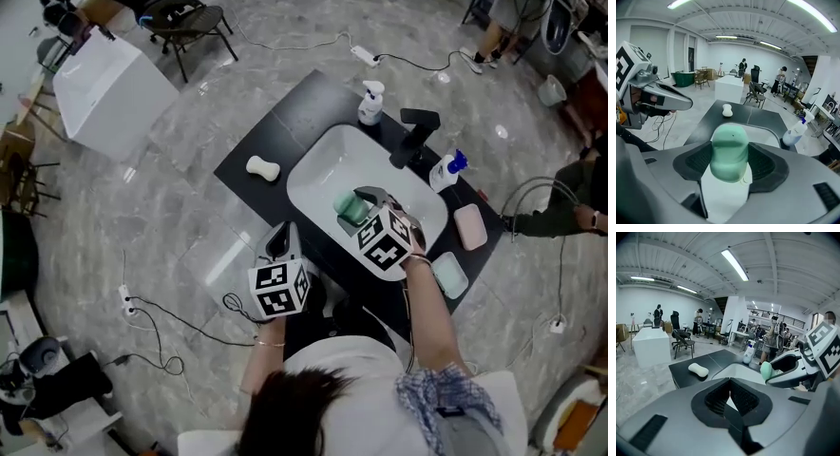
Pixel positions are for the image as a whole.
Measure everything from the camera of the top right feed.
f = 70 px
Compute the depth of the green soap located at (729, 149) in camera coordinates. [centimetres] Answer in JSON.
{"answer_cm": 8.3}
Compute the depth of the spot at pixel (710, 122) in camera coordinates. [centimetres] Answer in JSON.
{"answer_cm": 31.3}
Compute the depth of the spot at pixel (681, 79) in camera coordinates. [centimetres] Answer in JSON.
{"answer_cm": 236.1}
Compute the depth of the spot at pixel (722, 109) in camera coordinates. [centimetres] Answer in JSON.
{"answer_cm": 40.2}
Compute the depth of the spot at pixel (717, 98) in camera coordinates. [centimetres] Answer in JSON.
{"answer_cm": 192.4}
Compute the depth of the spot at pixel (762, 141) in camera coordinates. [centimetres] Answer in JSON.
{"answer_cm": 33.1}
